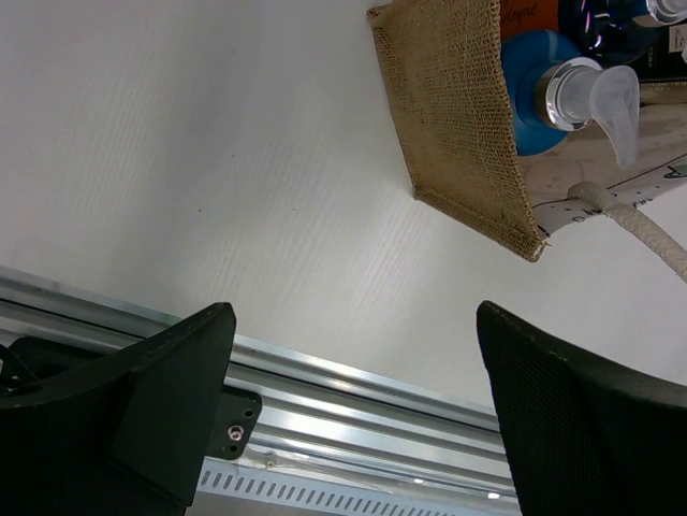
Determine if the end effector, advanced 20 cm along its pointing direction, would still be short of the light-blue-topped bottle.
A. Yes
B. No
B

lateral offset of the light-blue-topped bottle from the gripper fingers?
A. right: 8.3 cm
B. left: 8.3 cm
A

